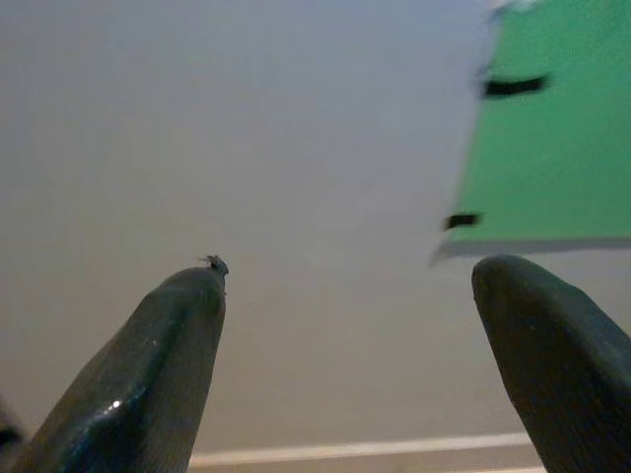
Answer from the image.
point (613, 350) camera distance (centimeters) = 6.1
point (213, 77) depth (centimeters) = 42.0
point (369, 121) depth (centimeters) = 45.4
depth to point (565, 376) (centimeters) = 6.7
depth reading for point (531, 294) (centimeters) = 7.8
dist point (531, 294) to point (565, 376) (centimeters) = 1.7
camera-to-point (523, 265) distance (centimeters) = 8.6
